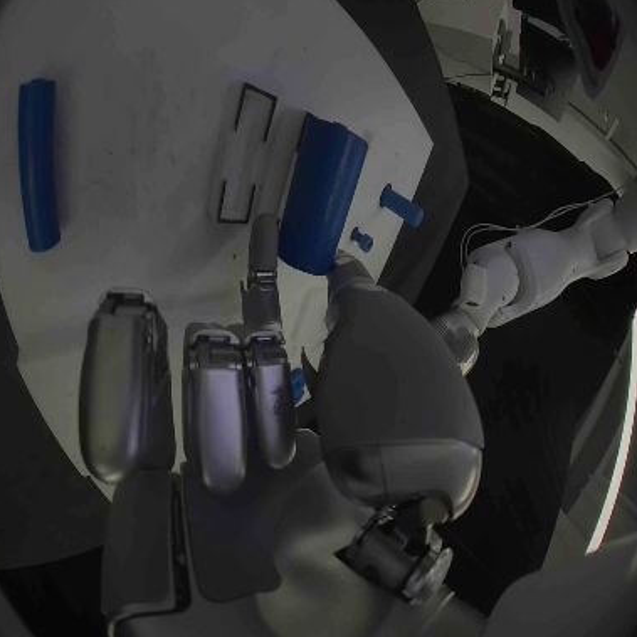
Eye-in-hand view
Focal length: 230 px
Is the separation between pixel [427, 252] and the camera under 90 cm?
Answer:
Yep
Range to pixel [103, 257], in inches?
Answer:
Approx. 3.0 in
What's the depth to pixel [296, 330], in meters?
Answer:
Approx. 0.237 m
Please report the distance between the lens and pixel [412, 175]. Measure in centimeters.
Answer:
Approx. 25.1 cm
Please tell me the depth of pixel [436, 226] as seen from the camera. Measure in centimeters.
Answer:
Approx. 46.4 cm
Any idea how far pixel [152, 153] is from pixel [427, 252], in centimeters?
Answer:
Approx. 57.1 cm
